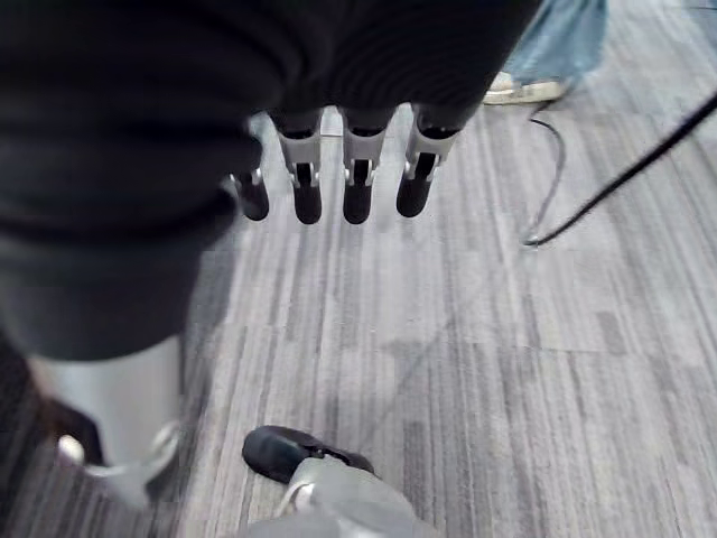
Query: Let me know the depth of the surface at (525, 416).
Result: Approximately 0.511m
Query: Depth estimate for the surface at (495, 303), please.
Result: Approximately 0.594m
Query: What's the distance to the surface at (484, 176) from the camera position?
Result: Approximately 0.721m
Query: what is distance of the surface at (309, 373) to the camera
Result: Approximately 0.562m
Query: Estimate the camera's range to the surface at (427, 457).
Result: Approximately 0.496m
Query: Could you tell me how far apart the surface at (495, 303) and the surface at (525, 416) really are?
Result: Approximately 0.181m
Query: Looking at this photo, what's the depth of the surface at (275, 325)?
Result: Approximately 0.603m
Query: What depth would a depth sensor at the camera report for the surface at (644, 219)?
Result: Approximately 0.655m
